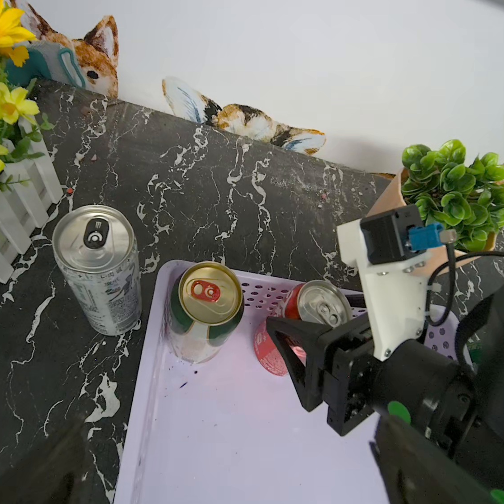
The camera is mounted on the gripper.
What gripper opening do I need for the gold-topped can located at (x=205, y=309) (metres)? I'd say 0.061 metres.
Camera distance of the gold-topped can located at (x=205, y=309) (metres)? It's roughly 0.245 metres from the lens.
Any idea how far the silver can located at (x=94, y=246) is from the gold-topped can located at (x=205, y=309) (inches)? Somewhere around 3.7 inches.
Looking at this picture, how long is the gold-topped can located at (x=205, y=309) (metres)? around 0.099 metres
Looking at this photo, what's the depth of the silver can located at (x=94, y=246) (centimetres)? It's 21.5 centimetres away.
